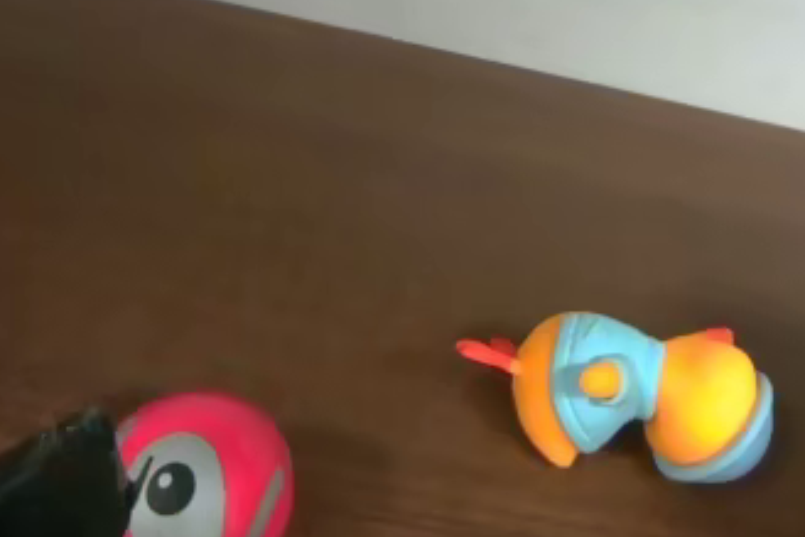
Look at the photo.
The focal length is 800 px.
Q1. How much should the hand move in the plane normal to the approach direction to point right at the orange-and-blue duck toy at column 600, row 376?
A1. right 3.1 cm and down 11.8 cm

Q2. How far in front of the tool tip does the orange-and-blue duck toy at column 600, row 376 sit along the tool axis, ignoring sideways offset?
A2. about 15.0 cm

